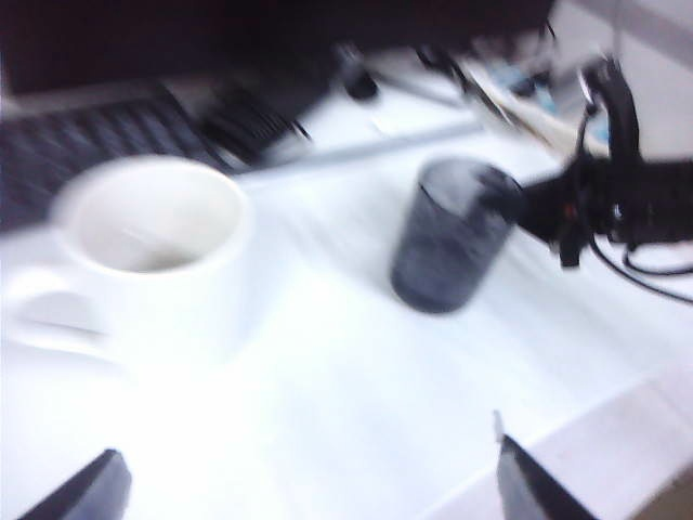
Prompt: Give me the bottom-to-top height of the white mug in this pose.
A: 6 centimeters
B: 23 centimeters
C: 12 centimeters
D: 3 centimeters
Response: C

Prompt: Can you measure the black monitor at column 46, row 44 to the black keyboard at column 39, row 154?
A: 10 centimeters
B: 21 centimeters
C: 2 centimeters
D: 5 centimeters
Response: A

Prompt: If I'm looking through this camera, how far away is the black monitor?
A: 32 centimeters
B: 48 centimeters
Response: A

